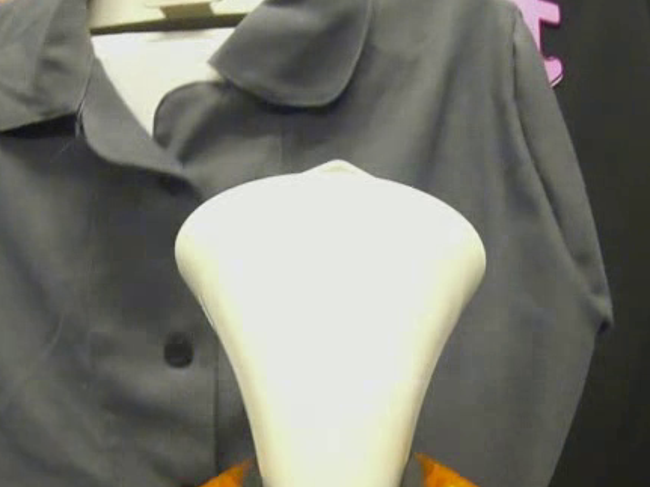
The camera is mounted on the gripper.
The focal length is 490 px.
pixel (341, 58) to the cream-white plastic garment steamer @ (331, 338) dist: 18.1 centimeters
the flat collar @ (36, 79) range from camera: 22.4 centimeters
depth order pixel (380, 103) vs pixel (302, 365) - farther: pixel (380, 103)
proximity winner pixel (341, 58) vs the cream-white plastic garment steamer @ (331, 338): the cream-white plastic garment steamer @ (331, 338)
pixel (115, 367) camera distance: 23.9 centimeters
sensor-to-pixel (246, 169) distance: 24.6 centimeters
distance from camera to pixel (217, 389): 24.5 centimeters
